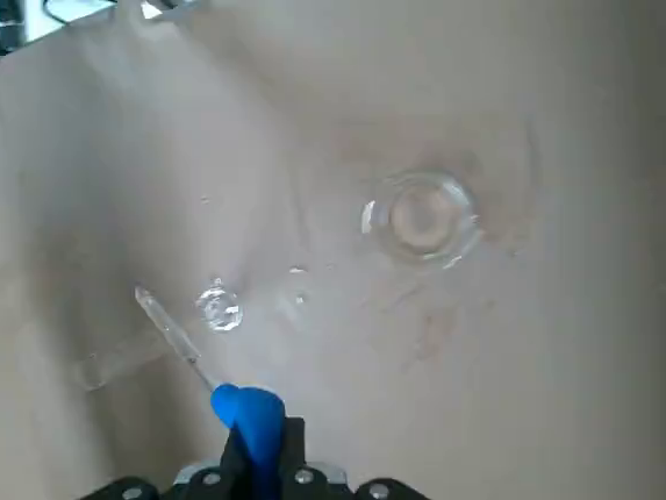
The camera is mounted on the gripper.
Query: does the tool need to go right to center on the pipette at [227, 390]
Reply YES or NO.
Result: NO
